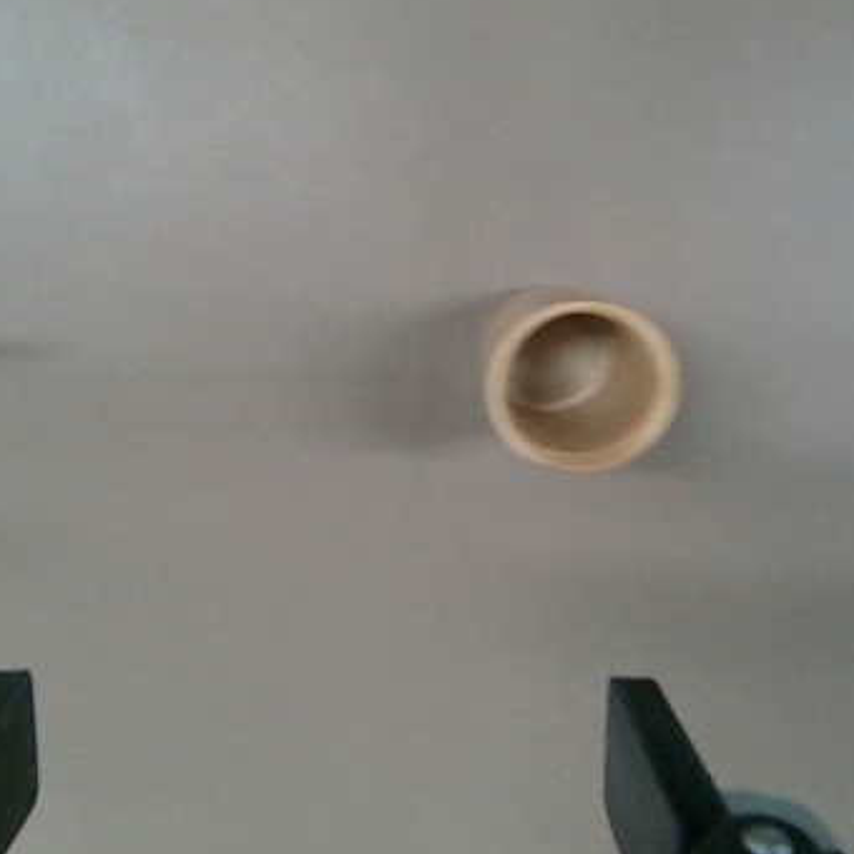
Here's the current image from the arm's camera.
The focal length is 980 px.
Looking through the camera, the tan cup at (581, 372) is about 55 cm away.
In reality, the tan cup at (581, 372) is 9 cm wide.
